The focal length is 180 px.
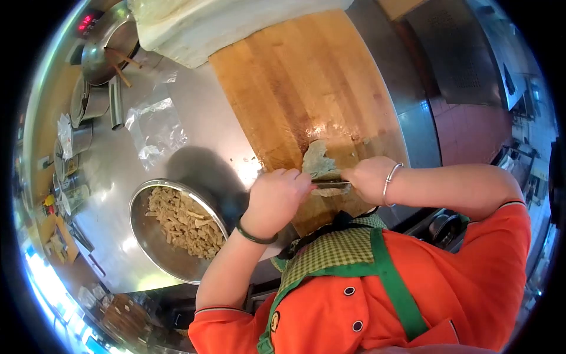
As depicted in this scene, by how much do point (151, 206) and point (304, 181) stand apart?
1.217 feet

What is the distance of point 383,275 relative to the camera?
0.158 meters

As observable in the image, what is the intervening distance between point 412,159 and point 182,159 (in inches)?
58.68

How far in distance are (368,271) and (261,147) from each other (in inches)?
11.31

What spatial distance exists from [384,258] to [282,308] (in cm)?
13.3

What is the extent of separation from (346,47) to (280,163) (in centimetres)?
29.5

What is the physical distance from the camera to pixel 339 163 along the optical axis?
37.6cm

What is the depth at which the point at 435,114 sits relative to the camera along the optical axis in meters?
1.073

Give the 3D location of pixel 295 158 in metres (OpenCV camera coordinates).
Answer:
(0.014, -0.051, 0.365)

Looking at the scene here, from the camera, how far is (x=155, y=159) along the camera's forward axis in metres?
0.364

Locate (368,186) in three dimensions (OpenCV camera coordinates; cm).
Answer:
(11.5, 0.5, 24.3)

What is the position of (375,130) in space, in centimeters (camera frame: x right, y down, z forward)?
(18.8, -11.4, 35.0)

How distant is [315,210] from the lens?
16.13 inches

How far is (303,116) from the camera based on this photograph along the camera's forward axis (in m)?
0.338

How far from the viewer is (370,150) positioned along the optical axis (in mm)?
366

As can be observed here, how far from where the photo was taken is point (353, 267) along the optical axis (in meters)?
0.188

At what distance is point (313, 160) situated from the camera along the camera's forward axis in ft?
1.175
